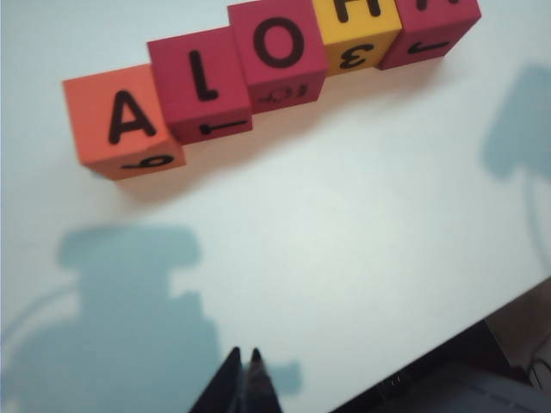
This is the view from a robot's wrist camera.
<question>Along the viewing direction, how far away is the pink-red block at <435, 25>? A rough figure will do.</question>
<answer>About 236 mm.</answer>
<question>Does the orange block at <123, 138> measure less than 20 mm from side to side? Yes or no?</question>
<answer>No.</answer>
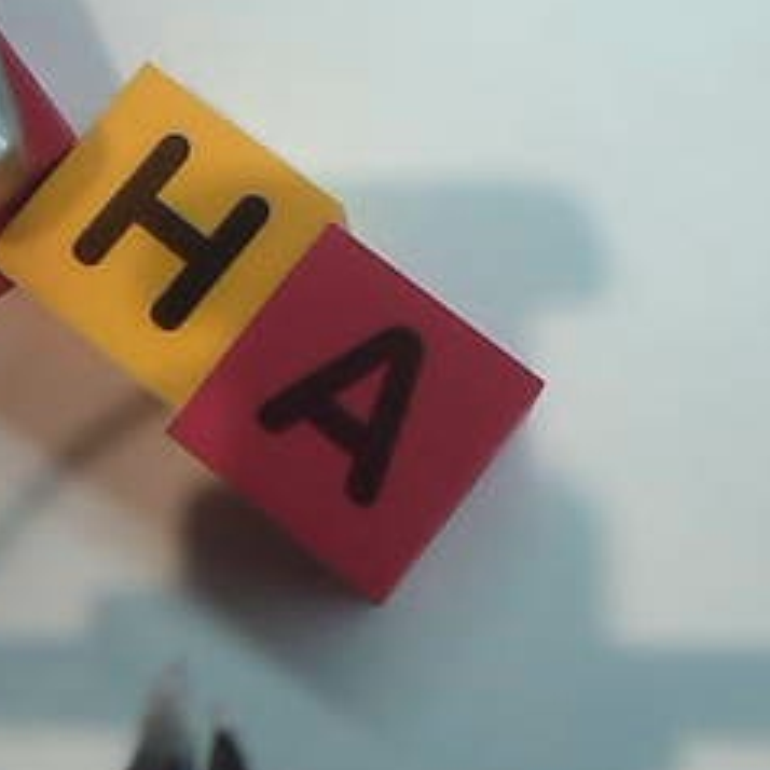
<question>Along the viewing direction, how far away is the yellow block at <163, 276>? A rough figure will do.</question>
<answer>About 278 mm.</answer>
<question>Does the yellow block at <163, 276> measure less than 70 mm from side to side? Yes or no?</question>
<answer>Yes.</answer>
